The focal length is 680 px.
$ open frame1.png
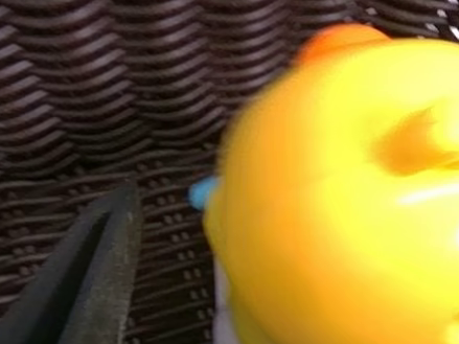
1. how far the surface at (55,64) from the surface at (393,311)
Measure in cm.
11.8 cm
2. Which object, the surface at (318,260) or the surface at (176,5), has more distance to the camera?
the surface at (176,5)
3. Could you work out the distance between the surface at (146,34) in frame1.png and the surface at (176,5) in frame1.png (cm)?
1.2 cm
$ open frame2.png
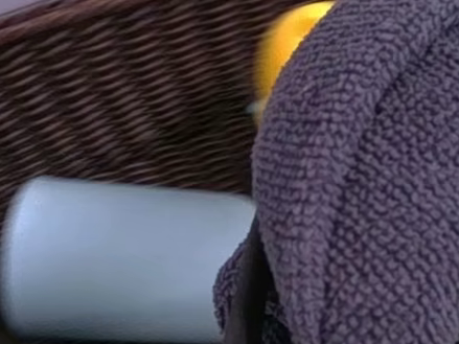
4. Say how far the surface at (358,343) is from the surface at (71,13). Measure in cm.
26.2 cm
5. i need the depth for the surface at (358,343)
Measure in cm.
8.6 cm
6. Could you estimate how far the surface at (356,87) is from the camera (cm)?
9.2 cm
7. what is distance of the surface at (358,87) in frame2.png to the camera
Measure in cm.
9.2 cm
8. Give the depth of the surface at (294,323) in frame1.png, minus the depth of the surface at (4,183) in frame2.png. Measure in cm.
-28.3 cm
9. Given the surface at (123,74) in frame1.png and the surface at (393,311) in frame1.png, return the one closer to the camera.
the surface at (393,311) in frame1.png
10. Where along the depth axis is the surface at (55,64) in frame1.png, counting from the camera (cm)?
17.1 cm
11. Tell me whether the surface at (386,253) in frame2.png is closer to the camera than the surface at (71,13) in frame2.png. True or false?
true
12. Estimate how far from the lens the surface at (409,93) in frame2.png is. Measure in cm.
9.4 cm
